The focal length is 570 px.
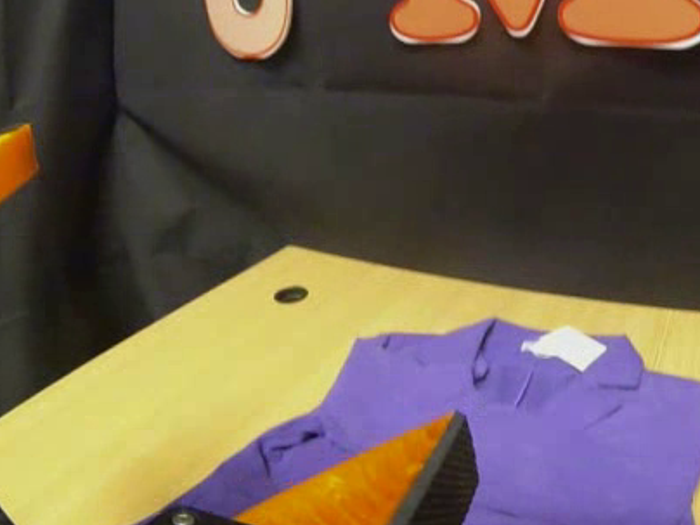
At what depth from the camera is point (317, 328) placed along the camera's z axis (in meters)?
0.724

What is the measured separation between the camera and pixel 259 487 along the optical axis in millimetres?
440

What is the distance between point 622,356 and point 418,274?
1.179 feet

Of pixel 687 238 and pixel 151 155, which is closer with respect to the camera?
pixel 687 238

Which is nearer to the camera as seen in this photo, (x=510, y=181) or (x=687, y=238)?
(x=687, y=238)

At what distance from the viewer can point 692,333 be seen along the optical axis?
56.0 cm

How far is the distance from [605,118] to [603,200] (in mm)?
113

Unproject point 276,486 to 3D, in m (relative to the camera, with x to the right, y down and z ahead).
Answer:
(-0.082, 0.210, 0.442)

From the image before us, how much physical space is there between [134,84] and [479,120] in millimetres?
707

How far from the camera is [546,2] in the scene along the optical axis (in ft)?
1.461

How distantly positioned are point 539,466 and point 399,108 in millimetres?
468

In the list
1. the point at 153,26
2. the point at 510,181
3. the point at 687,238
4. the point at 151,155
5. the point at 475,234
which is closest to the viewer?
the point at 687,238

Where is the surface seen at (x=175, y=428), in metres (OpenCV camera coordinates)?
(-0.205, 0.198, 0.560)

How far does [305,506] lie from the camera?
0.379ft

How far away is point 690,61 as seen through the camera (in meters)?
0.398

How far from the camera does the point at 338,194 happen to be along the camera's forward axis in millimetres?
803

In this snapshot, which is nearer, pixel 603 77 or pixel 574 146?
pixel 603 77

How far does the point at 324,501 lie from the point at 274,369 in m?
0.541

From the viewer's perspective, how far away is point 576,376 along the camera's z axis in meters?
0.526

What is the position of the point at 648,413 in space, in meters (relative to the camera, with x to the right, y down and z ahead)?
(0.261, 0.171, 0.450)

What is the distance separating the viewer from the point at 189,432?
21.76 inches

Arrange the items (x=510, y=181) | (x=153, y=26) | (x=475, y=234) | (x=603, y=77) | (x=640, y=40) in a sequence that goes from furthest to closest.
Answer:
(x=153, y=26)
(x=475, y=234)
(x=510, y=181)
(x=603, y=77)
(x=640, y=40)

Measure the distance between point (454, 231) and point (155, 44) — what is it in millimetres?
637
